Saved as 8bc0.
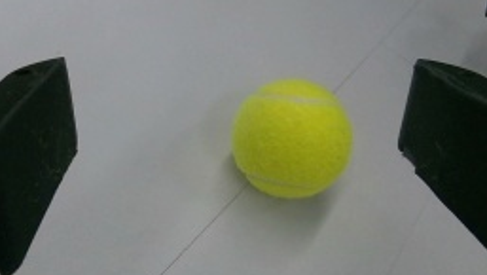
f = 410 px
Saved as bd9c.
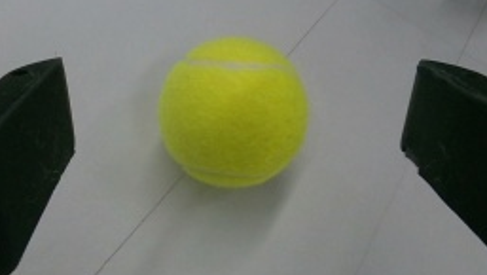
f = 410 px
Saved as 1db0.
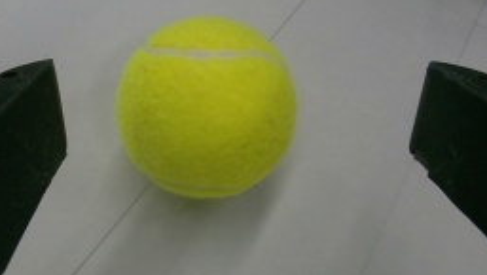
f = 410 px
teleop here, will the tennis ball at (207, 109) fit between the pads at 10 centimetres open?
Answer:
Yes.
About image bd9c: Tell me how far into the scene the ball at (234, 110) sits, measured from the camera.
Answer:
Around 15.7 centimetres.
